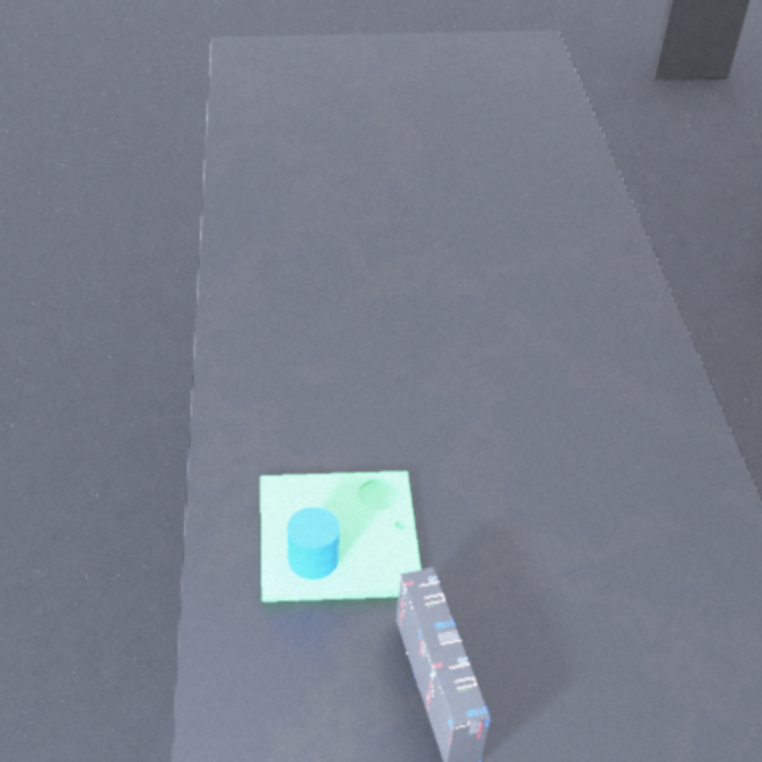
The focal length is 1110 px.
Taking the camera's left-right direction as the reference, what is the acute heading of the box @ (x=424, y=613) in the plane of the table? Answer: 75°.
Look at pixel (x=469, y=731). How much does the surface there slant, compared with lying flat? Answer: 90°.
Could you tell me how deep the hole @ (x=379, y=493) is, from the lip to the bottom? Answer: 0.7 cm.
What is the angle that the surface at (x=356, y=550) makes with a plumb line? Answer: 90°.
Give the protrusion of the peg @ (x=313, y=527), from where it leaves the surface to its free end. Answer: 5.0 cm.
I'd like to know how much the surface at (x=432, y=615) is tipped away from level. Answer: 0°.
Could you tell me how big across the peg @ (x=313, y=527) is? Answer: 5.2 cm.
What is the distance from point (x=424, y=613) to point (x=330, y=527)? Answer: 13.7 cm.
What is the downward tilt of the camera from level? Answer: 44°.
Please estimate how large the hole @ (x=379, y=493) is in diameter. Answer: 4.4 cm.
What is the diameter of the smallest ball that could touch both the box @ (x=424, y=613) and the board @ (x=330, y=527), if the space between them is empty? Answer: 2.3 cm.
